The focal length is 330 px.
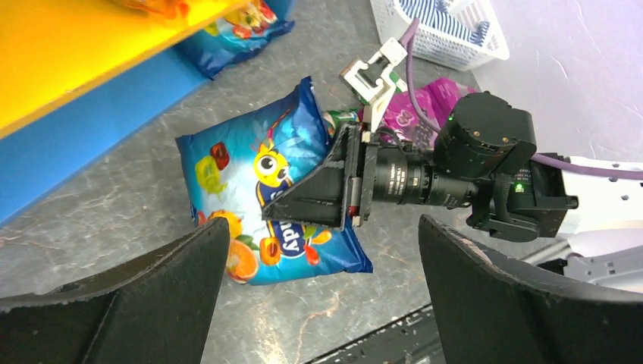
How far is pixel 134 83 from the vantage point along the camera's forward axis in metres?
0.425

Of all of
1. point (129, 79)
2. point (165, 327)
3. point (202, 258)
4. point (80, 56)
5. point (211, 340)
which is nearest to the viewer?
point (165, 327)

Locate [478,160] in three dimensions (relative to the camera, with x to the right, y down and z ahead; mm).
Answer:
(123, -18, 265)

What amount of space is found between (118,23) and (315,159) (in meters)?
0.221

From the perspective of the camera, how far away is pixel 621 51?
0.644 m

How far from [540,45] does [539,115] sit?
16.4 cm

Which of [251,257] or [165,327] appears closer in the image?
[165,327]

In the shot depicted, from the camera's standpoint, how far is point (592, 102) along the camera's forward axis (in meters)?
0.692

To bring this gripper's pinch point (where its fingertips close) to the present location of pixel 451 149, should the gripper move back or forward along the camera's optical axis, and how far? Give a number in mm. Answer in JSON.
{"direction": "forward", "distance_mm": 124}

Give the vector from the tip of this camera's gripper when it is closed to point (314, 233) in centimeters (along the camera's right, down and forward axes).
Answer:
(-1.0, 3.1, 16.9)

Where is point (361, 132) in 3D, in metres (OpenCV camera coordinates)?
(0.030, -0.044, 0.287)

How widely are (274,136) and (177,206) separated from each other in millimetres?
177

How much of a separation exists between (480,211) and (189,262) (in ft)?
0.935

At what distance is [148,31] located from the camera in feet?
1.020

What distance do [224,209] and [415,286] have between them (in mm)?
342

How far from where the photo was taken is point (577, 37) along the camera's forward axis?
70.1 cm

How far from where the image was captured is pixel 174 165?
16.47 inches

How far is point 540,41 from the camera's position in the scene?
763 mm

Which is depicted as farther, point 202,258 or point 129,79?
point 129,79

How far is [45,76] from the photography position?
256 mm

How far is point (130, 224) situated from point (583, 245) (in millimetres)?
891

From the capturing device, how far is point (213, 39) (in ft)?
1.498

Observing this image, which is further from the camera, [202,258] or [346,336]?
[346,336]

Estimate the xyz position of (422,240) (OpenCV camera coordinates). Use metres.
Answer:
(0.042, 0.025, 0.142)

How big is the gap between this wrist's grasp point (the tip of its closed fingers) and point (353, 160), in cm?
15.0

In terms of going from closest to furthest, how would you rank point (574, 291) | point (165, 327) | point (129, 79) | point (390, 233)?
point (574, 291)
point (165, 327)
point (129, 79)
point (390, 233)

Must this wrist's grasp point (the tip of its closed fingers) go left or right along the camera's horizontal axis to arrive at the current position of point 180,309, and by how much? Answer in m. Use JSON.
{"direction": "left", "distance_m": 0.042}
